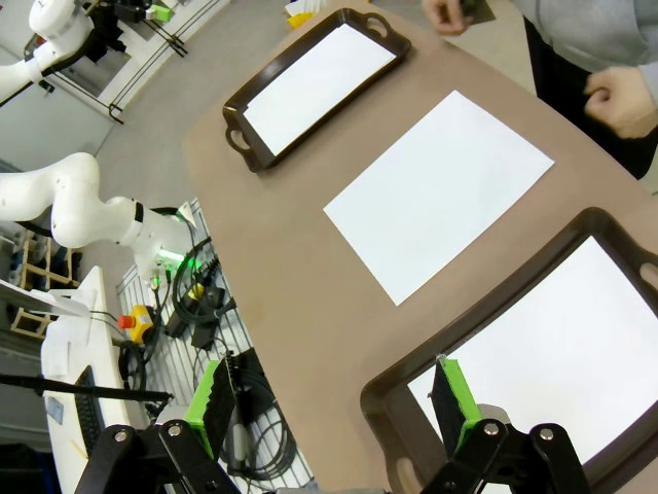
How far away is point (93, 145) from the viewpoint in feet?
11.668

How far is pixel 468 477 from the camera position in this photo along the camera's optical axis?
0.073 meters

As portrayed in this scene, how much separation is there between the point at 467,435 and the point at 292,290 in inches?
19.52

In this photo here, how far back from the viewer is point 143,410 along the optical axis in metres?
0.889

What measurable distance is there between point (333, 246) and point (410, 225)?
124mm

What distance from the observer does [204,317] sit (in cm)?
80.1

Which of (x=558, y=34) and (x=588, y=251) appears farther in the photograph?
(x=558, y=34)

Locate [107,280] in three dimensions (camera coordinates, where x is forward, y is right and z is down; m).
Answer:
(1.098, -0.758, 0.080)

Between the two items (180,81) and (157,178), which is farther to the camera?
(180,81)

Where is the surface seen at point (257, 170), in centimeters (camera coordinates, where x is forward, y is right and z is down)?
(67.8, -13.9, -16.3)

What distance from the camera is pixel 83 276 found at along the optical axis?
2.772 meters

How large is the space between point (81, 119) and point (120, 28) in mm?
1135

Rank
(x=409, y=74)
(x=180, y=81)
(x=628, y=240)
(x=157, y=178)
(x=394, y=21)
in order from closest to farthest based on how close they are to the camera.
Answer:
(x=628, y=240) → (x=409, y=74) → (x=394, y=21) → (x=157, y=178) → (x=180, y=81)

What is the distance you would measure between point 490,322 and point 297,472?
1.541 ft

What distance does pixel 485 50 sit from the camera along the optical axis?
1.564 meters

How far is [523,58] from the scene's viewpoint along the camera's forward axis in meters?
1.452

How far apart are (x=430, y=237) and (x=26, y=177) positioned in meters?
0.832

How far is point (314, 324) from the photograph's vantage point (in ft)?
1.770

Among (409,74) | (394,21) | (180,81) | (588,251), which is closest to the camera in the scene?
(588,251)

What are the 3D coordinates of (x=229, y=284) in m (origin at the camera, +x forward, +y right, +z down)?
(0.650, -0.182, 0.050)

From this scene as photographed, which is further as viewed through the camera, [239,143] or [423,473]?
[239,143]

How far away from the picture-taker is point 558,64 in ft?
1.731

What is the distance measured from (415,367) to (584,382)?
8.19 inches
